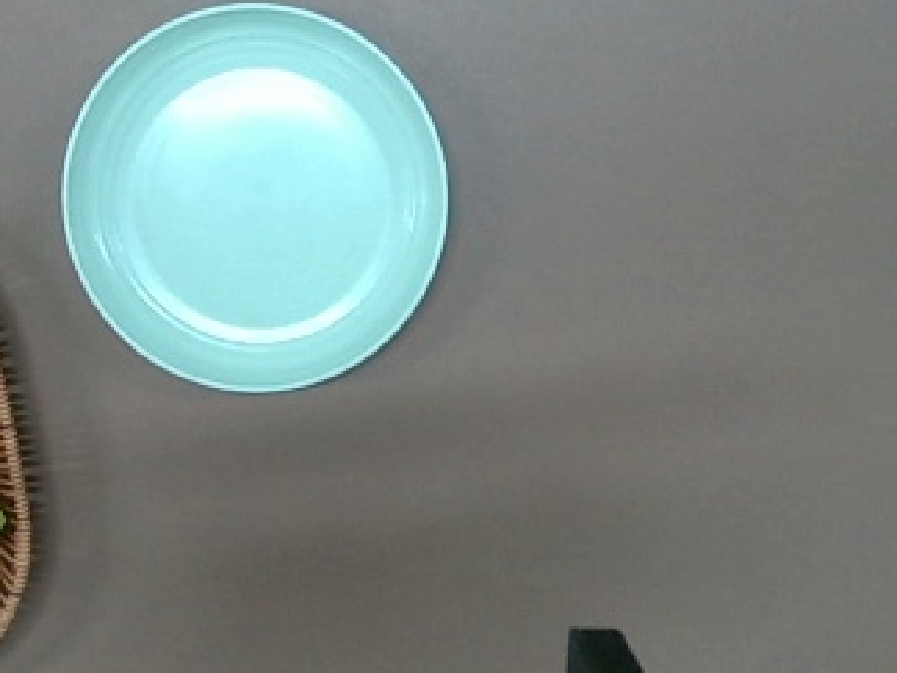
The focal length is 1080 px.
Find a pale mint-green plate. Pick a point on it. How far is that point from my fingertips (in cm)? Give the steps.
Where the fingertips would meet: pixel (254, 650), depth ~ 16.4 cm
Pale mint-green plate: pixel (253, 184), depth ~ 56.5 cm
Ahead = object depth - fingertip depth = 56.5 - 16.4 = 40.1 cm
Right of the fingertips ~ -2.5 cm
Down from the fingertips ~ -9.4 cm
Distance = sqrt(ahead**2 + right**2 + down**2) = sqrt(40.1**2 + (-2.5)**2 + (-9.4)**2) = 41.3 cm
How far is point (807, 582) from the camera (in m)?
0.570
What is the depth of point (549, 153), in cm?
56.1
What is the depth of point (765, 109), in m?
0.553
